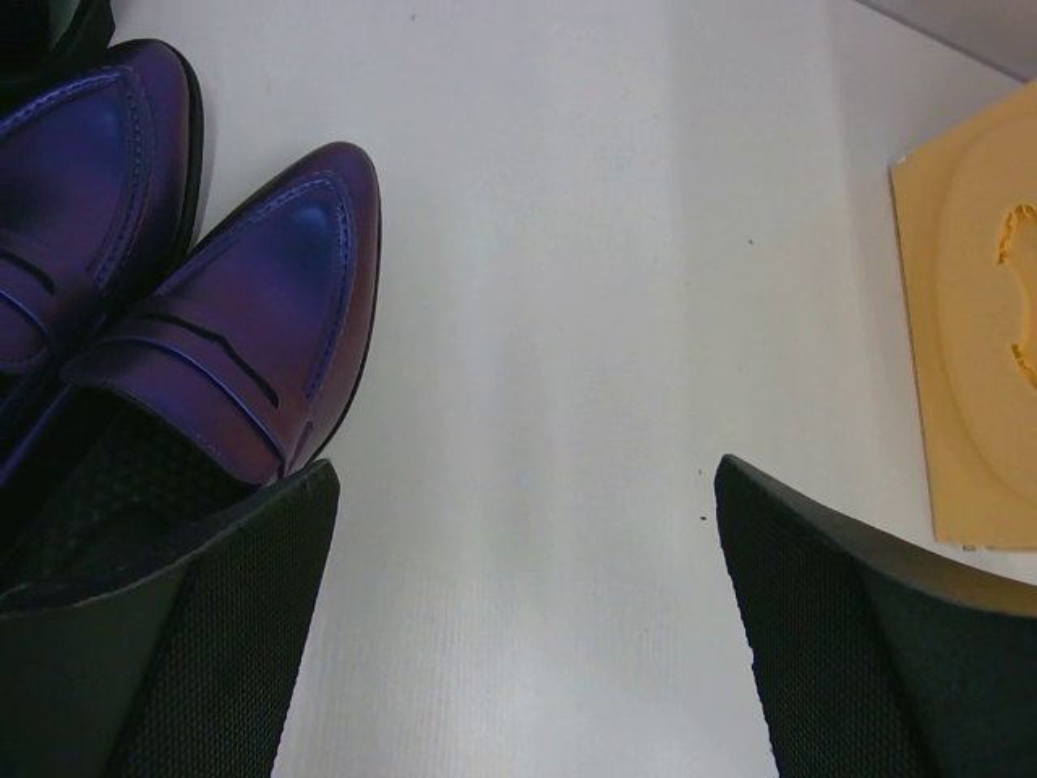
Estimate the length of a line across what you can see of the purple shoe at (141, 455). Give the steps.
Physical size: about 21.3 cm
Opposite edges: (14, 574), (379, 236)
Size in the image = sqrt((379 - 14)^2 + (574 - 236)^2) = 497 px
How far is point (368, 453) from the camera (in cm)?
34.4
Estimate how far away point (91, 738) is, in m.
0.069
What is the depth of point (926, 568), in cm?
8.3
